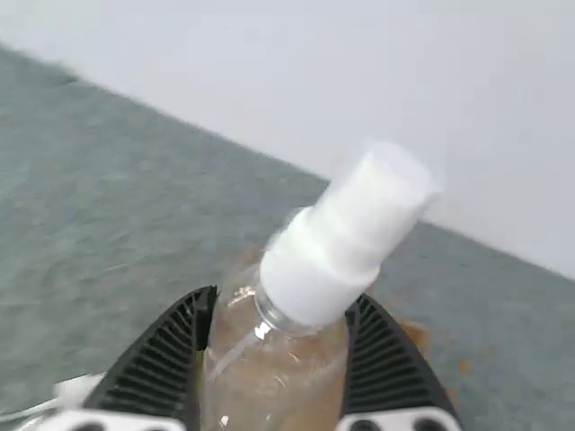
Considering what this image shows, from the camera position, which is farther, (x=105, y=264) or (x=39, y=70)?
(x=39, y=70)

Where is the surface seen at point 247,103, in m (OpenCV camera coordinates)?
(-0.063, -0.149, 0.534)

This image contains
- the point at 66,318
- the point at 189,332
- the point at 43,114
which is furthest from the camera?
the point at 43,114

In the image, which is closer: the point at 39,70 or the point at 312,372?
the point at 312,372

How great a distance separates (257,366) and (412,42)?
0.41 m

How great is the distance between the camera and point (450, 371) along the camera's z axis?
389mm

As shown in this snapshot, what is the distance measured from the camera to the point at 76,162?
1.476 feet

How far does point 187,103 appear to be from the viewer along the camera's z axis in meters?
0.56

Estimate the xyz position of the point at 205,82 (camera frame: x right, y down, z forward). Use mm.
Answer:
(-118, -176, 533)

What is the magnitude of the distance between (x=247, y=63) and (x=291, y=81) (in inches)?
2.32

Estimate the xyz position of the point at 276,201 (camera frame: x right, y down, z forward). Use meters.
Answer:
(-0.022, -0.017, 0.468)

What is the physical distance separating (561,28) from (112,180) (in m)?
0.47

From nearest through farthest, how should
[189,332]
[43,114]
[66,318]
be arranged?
[189,332] → [66,318] → [43,114]

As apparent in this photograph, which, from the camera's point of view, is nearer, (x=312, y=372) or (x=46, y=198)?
(x=312, y=372)

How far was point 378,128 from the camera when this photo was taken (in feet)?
1.63

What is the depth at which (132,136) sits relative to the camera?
0.49 meters

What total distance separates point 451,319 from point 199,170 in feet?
1.06

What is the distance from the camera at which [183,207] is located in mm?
437

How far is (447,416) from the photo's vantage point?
0.08 meters

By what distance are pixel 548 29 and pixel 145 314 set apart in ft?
1.49

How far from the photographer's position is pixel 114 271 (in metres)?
0.38

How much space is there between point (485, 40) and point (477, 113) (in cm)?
7.7

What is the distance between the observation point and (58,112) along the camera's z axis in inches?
19.69
